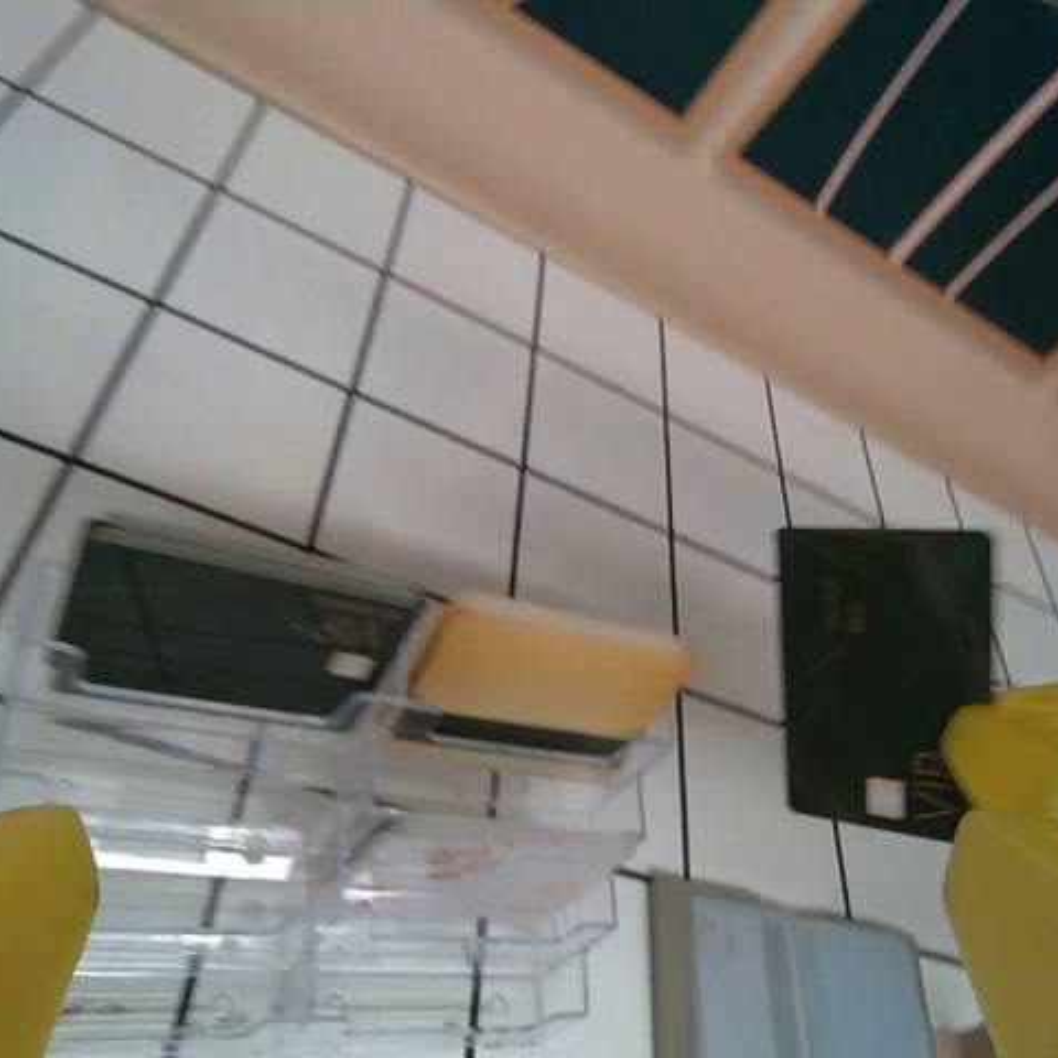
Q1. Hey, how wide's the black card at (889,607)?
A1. 2.0 in.

